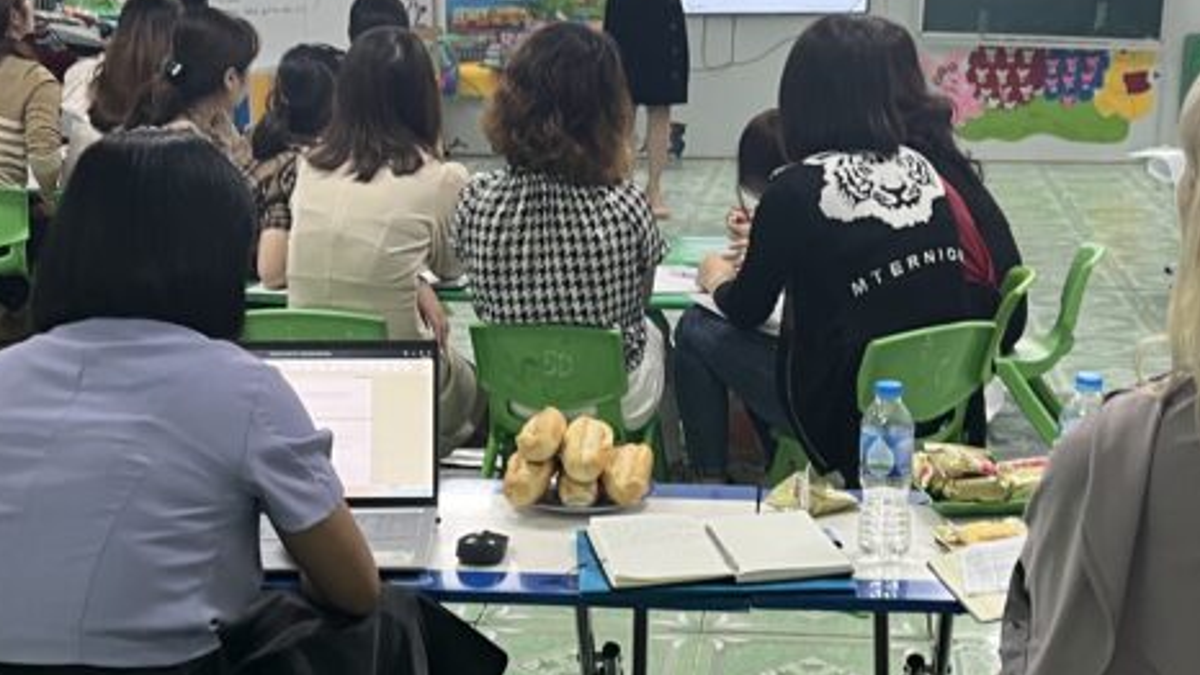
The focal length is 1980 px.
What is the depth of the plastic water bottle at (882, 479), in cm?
305.7
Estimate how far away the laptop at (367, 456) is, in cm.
307.8
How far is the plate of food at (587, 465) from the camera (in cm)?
310.0
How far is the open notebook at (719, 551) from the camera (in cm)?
283.6
